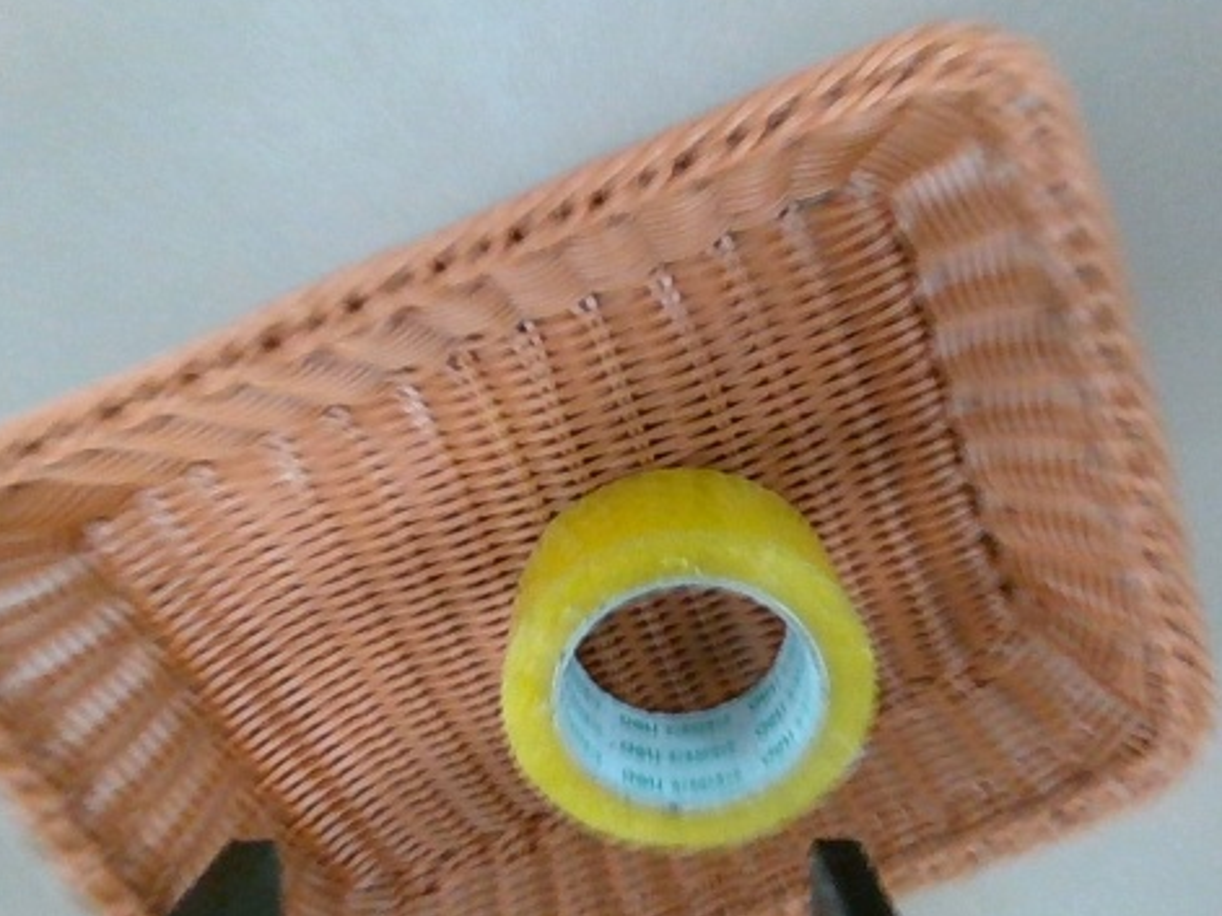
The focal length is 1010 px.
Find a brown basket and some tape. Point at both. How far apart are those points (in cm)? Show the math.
Brown basket: pixel (201, 598), depth ≈ 34.0 cm
Tape: pixel (719, 777), depth ≈ 32.1 cm
Difference in the image plane ≈ 18.2 cm
Depth difference = 34.0 − 32.1 = 1.9 cm
Distance = √(difference in the image plane² + depth difference²) = √(18.2² + 1.9²) = 18.3 cm
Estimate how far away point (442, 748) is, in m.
0.363
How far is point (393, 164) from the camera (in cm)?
29.7
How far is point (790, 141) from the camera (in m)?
0.250
